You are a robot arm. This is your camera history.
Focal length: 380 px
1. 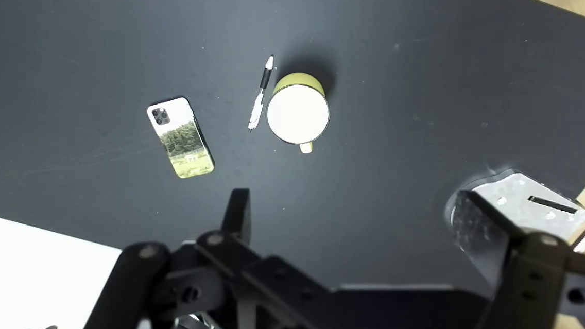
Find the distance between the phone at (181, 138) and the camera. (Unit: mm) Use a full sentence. In this image, the depth of the phone at (181, 138) is roughly 678 millimeters.
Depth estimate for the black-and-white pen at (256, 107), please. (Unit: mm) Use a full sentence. The camera is separated from the black-and-white pen at (256, 107) by 647 millimeters.
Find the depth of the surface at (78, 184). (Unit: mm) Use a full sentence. By my estimate, the surface at (78, 184) is 738 millimeters from the camera.
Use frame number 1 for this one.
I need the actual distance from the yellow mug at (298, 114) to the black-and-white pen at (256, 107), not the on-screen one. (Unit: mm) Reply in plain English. Straight-line distance, the yellow mug at (298, 114) to the black-and-white pen at (256, 107): 118 millimeters.
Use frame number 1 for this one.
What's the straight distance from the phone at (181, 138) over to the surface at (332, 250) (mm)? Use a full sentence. The direct distance between the phone at (181, 138) and the surface at (332, 250) works out to 388 millimeters.
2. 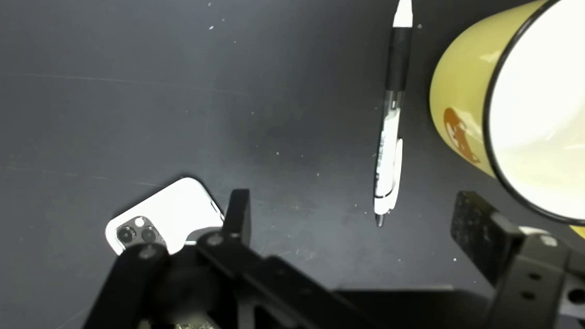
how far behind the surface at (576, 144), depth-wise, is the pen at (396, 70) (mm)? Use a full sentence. Relative to the camera, the pen at (396, 70) is deeper than the surface at (576, 144) by 75 millimeters.
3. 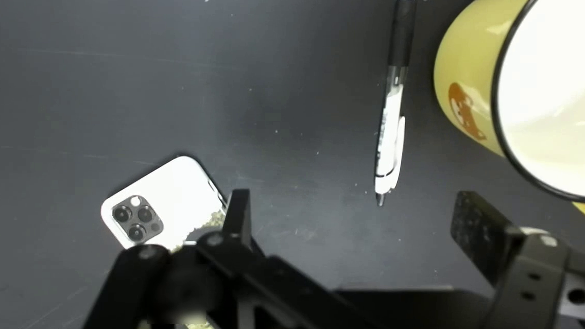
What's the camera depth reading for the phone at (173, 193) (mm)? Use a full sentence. In this image, the depth of the phone at (173, 193) is roughly 241 millimeters.
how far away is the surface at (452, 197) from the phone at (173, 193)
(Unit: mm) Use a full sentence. Measured point to point, the phone at (173, 193) and the surface at (452, 197) are 179 millimeters apart.
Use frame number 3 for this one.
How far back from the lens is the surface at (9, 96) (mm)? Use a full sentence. The estimated depth of the surface at (9, 96) from the camera is 230 millimeters.
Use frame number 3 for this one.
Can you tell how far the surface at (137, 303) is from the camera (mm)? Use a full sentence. The distance between the lens and the surface at (137, 303) is 87 millimeters.
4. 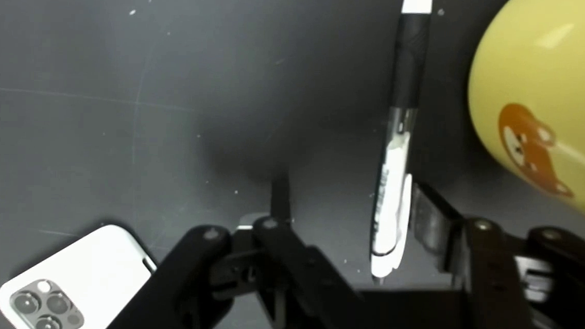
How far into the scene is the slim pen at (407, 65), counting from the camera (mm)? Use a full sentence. Relative to the camera, the slim pen at (407, 65) sits at a depth of 148 millimeters.
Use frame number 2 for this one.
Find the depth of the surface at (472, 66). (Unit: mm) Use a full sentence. Along the camera's viewing axis, the surface at (472, 66) is 169 millimeters out.
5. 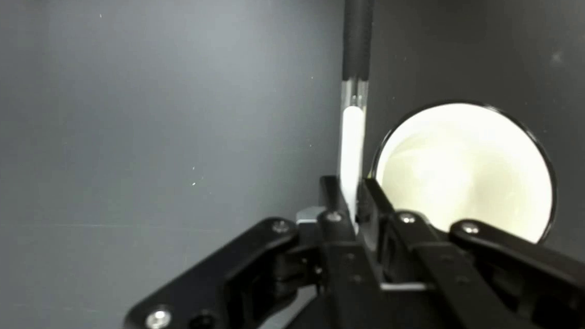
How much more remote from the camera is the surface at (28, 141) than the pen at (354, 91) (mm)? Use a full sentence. The front-to-back separation from the pen at (354, 91) back to the surface at (28, 141) is 161 millimeters.
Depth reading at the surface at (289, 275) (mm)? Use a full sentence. In camera coordinates, the surface at (289, 275) has a depth of 122 millimeters.
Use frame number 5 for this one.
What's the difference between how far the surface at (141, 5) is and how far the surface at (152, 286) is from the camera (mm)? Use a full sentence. With the surface at (152, 286) set to zero depth, the surface at (141, 5) sits at 51 millimeters.
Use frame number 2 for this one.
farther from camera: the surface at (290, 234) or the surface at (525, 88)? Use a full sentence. Of the surface at (290, 234) and the surface at (525, 88), the one sitting further away is the surface at (290, 234).
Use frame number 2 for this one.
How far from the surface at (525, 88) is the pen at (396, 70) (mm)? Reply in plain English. Straight-line distance, the pen at (396, 70) to the surface at (525, 88): 87 millimeters.
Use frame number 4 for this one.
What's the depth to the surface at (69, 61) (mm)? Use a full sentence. By my estimate, the surface at (69, 61) is 153 millimeters from the camera.
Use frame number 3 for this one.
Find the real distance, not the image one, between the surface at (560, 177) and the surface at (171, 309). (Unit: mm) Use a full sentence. Taking depth into account, the surface at (560, 177) and the surface at (171, 309) are 147 millimeters apart.
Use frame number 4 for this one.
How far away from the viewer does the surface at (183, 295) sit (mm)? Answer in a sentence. The distance from the camera to the surface at (183, 295) comes out to 90 millimeters.
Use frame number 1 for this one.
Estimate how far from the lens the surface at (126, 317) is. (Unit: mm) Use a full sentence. The estimated depth of the surface at (126, 317) from the camera is 83 millimeters.
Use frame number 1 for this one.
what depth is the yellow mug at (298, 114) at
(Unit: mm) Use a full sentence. The yellow mug at (298, 114) lies at roughly 557 millimeters from the camera.
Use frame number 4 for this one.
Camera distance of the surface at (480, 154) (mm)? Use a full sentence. The z-distance from the camera to the surface at (480, 154) is 165 millimeters.
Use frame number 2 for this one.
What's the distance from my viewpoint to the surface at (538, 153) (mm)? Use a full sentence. The image puts the surface at (538, 153) at a depth of 147 millimeters.
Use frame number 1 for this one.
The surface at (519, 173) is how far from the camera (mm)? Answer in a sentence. The distance from the camera to the surface at (519, 173) comes out to 693 millimeters.
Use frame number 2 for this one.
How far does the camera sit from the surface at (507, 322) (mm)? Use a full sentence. Seen from the camera, the surface at (507, 322) lies at a depth of 75 millimeters.
